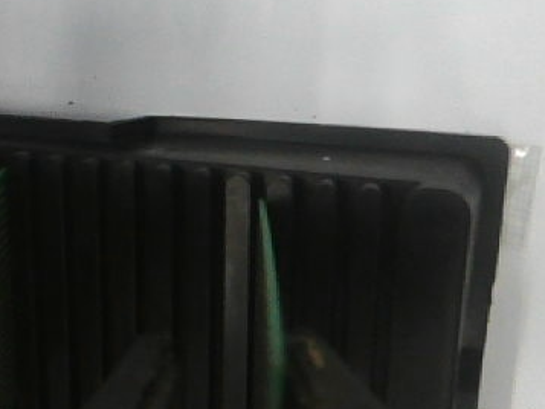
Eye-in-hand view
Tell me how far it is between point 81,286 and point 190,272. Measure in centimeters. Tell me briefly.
Straight line: 2.9 cm.
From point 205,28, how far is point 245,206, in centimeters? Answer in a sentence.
The distance is about 5.9 cm.
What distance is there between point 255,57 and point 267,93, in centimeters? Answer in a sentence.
They're about 1.0 cm apart.
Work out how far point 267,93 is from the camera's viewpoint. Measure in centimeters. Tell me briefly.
19.5 cm, roughly.
